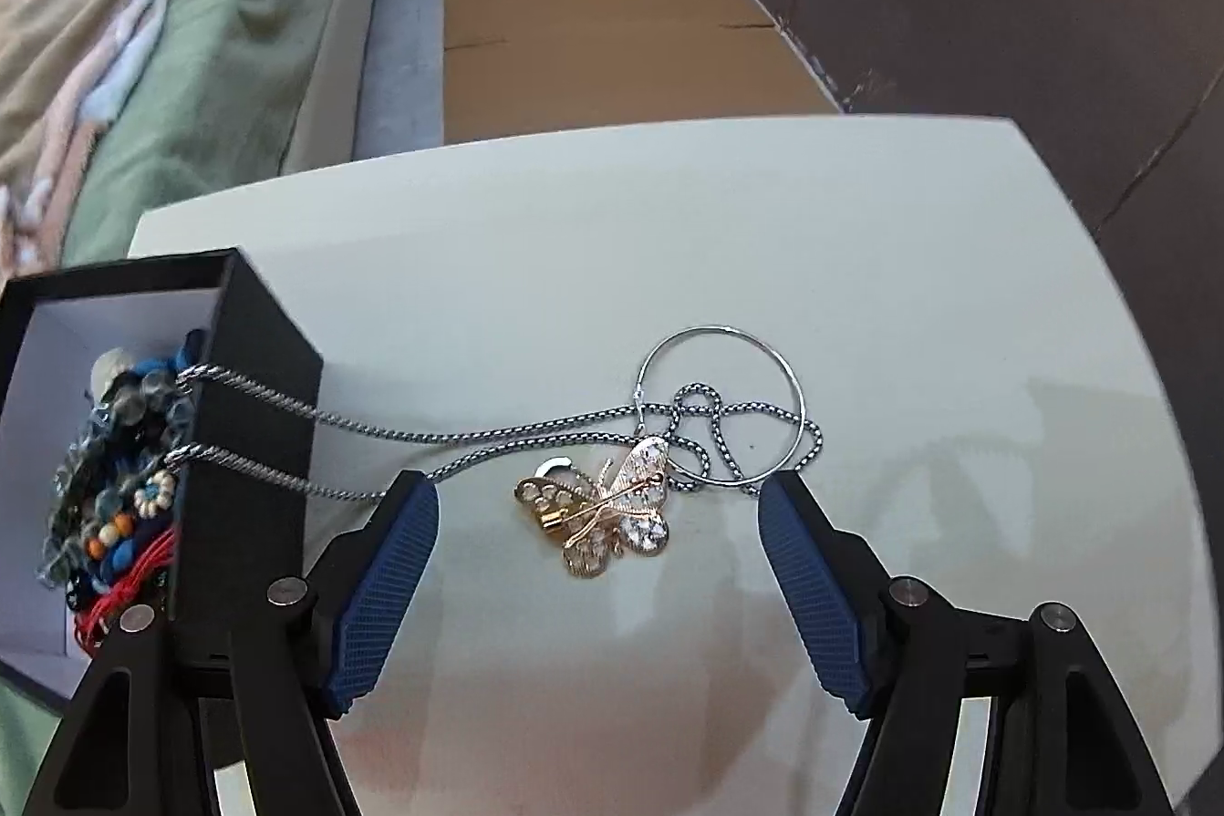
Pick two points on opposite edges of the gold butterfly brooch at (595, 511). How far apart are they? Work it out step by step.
True size ≈ 3.5 cm
Edges: (539, 525), (665, 496)
Size in pixels = √((665 − 539)² + (525 − 496)²) = 129 px
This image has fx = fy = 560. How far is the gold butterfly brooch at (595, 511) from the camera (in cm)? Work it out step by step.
Distance from the camera = focal length × true size / size in pixels = 560 × 3.5 / 129 = 15.2 cm
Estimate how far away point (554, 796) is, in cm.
10.6
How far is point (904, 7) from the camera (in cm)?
65.1
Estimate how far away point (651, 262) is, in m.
0.181
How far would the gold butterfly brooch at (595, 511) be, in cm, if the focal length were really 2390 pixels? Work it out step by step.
Distance from the camera = focal length × true size / size in pixels = 2390 × 3.5 / 129 = 64.8 cm
